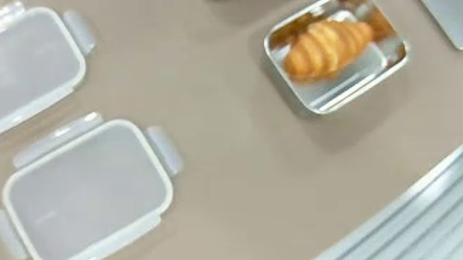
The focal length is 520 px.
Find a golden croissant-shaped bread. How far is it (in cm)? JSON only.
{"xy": [328, 46], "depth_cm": 63.2}
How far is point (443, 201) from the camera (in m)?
0.771
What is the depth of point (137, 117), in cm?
64.5
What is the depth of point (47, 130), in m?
0.636
